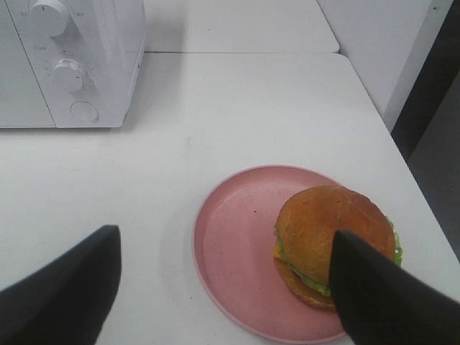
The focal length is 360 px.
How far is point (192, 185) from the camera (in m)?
0.47
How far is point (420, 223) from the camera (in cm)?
43.5
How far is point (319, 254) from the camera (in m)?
0.30
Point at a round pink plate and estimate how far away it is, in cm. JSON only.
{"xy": [234, 230], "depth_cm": 40.9}
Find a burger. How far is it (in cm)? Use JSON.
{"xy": [324, 219], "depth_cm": 30.6}
